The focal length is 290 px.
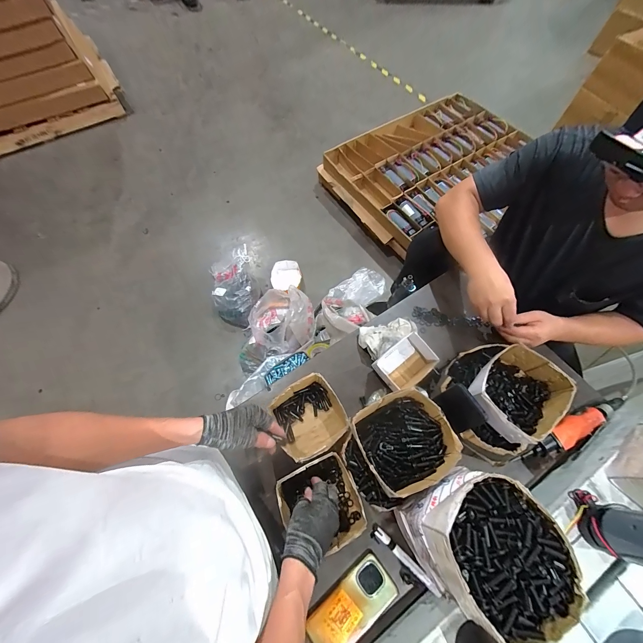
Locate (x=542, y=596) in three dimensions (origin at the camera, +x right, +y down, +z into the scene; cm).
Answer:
(25.3, 31.6, 33.3)

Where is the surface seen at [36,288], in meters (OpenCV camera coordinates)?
(-1.483, -0.170, 1.511)

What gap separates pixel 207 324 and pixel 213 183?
0.91m

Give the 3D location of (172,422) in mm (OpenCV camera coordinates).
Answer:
(-221, 150, 431)

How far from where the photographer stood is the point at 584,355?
1.35 meters

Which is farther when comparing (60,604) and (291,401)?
(291,401)

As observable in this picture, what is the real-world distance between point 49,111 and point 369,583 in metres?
2.75

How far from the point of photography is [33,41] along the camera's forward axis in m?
1.45

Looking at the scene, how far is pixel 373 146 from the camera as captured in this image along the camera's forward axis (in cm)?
187.2

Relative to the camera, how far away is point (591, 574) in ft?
1.59

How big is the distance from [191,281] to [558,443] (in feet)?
5.28

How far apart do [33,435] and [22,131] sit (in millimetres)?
2399

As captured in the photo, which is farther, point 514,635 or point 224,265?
point 224,265

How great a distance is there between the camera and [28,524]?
212mm

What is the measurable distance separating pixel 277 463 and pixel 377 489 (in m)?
0.21

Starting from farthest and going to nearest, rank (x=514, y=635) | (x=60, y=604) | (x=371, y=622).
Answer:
1. (x=371, y=622)
2. (x=514, y=635)
3. (x=60, y=604)

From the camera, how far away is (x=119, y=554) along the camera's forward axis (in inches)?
9.84

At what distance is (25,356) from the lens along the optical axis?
4.560 ft

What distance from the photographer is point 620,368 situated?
949mm

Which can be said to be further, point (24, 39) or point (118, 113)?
point (118, 113)

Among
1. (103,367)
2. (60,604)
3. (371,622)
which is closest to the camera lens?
(60,604)

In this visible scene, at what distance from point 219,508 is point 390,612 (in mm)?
389

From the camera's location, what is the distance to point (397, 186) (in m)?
1.65
